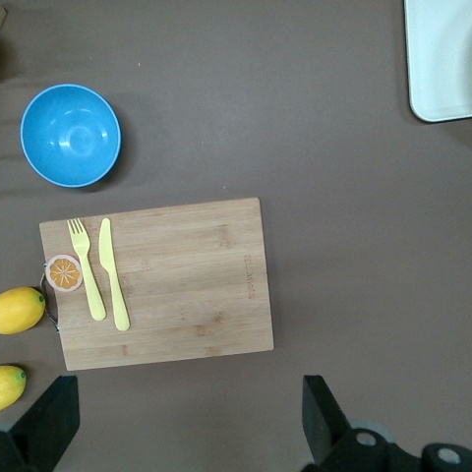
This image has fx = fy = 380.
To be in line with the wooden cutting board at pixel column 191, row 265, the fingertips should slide three centimetres left.
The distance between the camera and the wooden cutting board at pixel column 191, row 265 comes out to fifty-eight centimetres.
